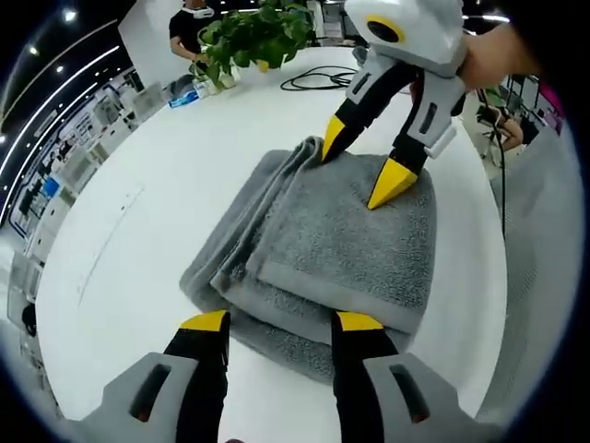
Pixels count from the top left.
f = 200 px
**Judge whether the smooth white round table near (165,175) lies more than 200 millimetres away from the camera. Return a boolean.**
true

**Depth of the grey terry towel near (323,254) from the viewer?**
135 millimetres

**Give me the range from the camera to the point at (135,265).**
201 millimetres

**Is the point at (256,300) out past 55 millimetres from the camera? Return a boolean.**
true

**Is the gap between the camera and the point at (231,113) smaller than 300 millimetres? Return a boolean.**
false

